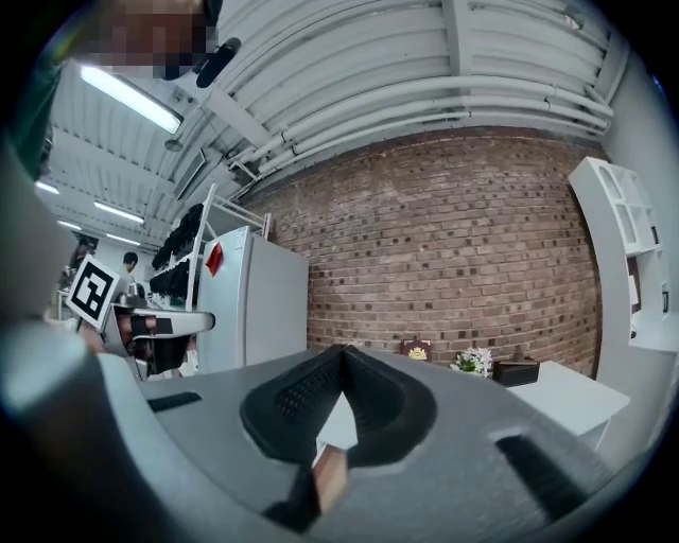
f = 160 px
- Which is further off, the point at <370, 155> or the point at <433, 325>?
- the point at <370, 155>
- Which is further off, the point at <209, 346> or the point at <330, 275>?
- the point at <330, 275>
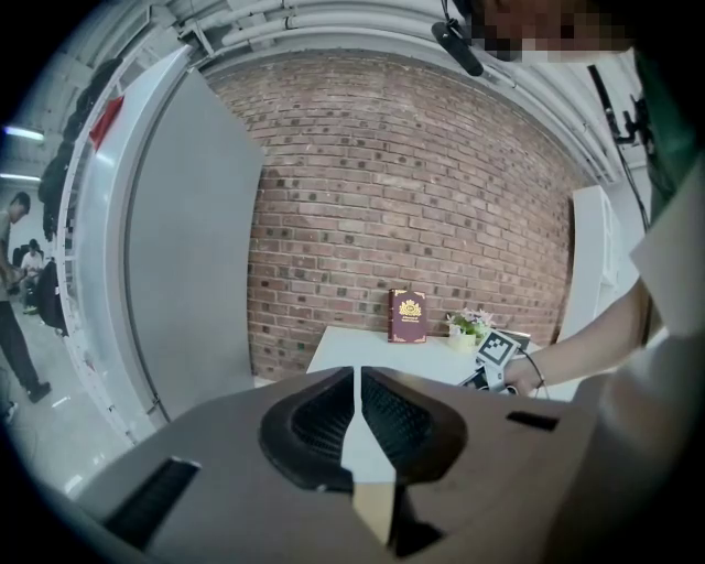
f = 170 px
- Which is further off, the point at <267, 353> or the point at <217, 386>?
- the point at <267, 353>
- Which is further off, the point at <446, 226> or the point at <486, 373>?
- the point at <446, 226>
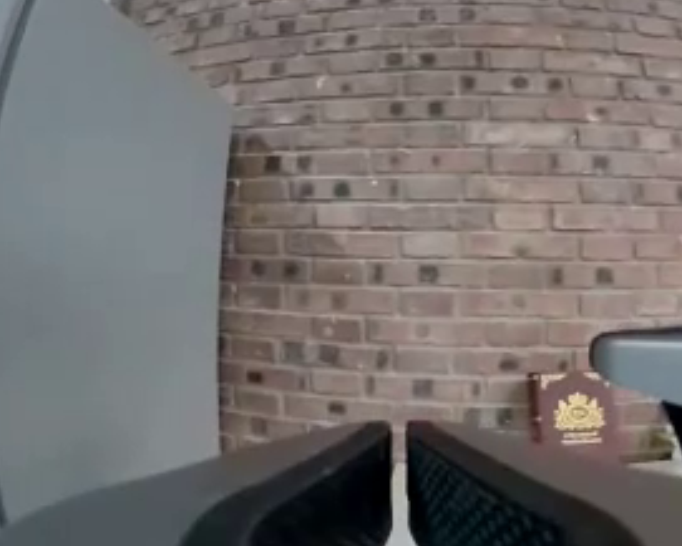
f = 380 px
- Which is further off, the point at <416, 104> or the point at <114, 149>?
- the point at <416, 104>
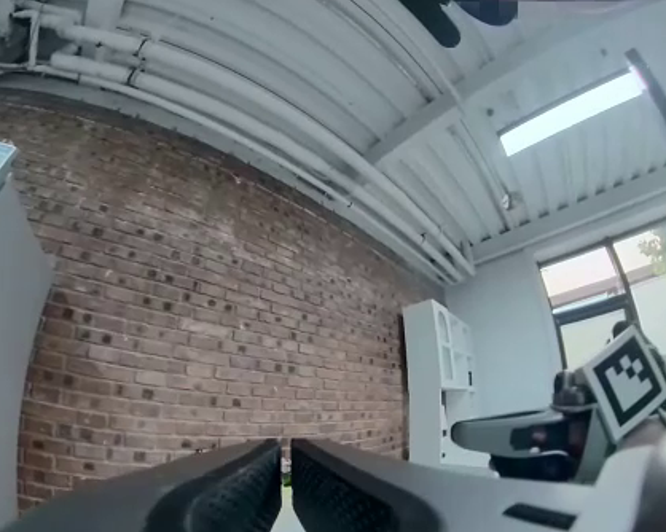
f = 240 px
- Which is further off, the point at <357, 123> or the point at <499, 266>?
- the point at <499, 266>
